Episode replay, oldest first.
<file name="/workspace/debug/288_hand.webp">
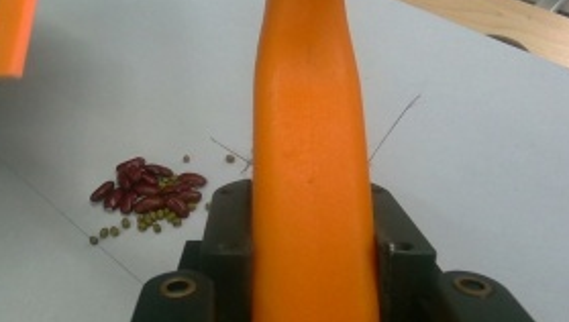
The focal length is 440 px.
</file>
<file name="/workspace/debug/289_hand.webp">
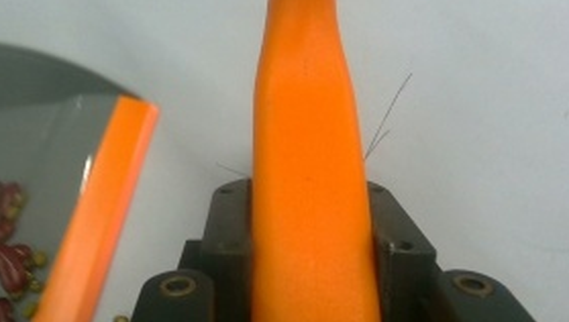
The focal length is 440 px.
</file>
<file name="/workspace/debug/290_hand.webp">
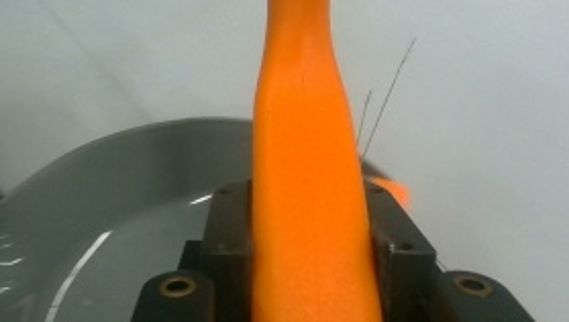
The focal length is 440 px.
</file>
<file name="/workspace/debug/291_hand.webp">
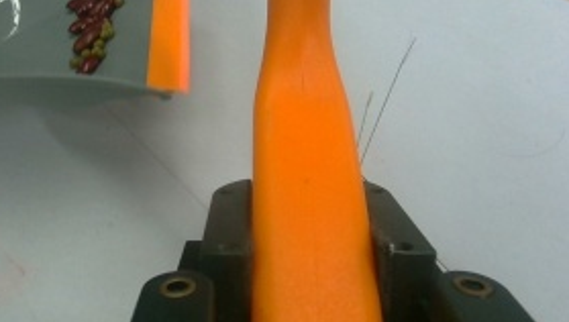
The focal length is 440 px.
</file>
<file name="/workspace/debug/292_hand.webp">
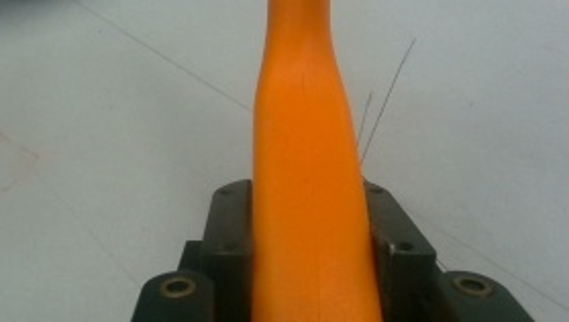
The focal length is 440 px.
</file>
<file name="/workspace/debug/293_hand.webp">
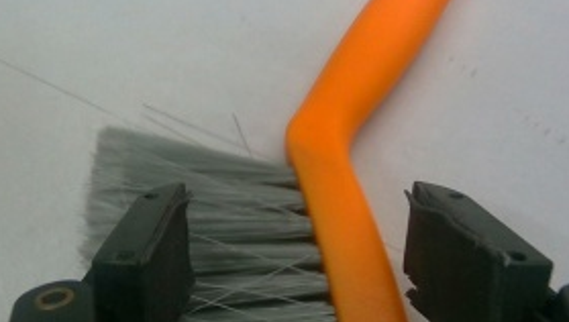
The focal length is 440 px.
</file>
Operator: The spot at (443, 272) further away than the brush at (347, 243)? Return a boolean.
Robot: False
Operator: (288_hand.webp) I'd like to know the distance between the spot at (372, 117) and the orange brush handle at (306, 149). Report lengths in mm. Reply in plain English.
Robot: It's about 206 mm.
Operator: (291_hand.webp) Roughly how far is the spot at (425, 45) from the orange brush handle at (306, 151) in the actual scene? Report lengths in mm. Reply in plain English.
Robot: Somewhere around 236 mm.
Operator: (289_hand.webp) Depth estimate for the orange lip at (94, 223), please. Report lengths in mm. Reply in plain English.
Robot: The camera is 152 mm from the orange lip at (94, 223).
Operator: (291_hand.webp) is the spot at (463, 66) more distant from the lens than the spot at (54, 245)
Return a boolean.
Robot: True
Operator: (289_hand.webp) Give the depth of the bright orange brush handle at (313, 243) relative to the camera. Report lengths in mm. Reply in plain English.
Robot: 84 mm.
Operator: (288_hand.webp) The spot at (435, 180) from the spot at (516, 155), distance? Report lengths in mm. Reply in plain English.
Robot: I get 56 mm.
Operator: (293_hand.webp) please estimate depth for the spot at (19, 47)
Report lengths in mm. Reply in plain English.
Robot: Approximately 179 mm.
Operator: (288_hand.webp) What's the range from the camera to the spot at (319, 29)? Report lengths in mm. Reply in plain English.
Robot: Estimated at 108 mm.
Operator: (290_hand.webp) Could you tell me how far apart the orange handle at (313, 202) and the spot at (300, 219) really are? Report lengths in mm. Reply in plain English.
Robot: Roughly 4 mm.
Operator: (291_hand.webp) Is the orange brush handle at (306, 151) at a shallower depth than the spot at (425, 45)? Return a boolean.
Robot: True
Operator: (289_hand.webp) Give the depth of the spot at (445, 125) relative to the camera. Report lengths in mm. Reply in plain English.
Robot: 189 mm.
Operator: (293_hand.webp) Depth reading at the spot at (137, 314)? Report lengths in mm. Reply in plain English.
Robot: Around 65 mm.
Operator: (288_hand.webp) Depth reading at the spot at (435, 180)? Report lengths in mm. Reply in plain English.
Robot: Around 260 mm.
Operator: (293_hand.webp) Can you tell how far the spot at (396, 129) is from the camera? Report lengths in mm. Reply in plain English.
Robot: That's 149 mm.
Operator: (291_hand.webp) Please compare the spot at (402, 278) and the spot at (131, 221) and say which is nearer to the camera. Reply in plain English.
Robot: The spot at (402, 278), it seems.
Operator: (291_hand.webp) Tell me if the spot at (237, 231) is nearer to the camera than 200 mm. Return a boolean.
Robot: True
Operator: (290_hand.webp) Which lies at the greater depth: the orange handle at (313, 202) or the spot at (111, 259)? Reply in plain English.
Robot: the spot at (111, 259)
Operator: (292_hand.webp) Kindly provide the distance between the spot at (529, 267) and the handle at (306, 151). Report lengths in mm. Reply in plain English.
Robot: Looks like 106 mm.
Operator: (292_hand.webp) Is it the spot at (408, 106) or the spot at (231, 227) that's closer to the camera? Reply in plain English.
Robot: The spot at (231, 227) is the nearer one.
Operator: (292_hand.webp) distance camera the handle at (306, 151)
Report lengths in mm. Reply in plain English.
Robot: The camera is 96 mm from the handle at (306, 151).
